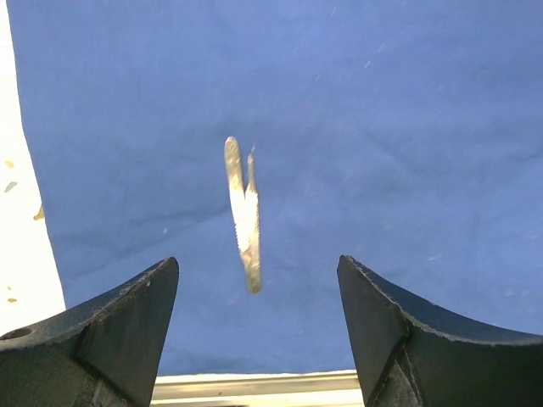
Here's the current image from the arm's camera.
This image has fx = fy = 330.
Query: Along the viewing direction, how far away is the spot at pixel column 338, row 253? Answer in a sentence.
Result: The camera sees the spot at pixel column 338, row 253 at a depth of 29.2cm.
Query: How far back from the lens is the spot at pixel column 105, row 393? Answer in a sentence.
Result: The spot at pixel column 105, row 393 is at a depth of 8.2cm.
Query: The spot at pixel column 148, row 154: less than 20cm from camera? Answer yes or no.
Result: no
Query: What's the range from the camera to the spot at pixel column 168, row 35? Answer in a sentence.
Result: The estimated depth of the spot at pixel column 168, row 35 from the camera is 26.0cm.
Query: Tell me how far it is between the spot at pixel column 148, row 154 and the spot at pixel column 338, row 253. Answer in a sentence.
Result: distance from the spot at pixel column 148, row 154 to the spot at pixel column 338, row 253 is roughly 18.4cm
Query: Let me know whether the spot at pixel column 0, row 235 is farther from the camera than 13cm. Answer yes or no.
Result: yes
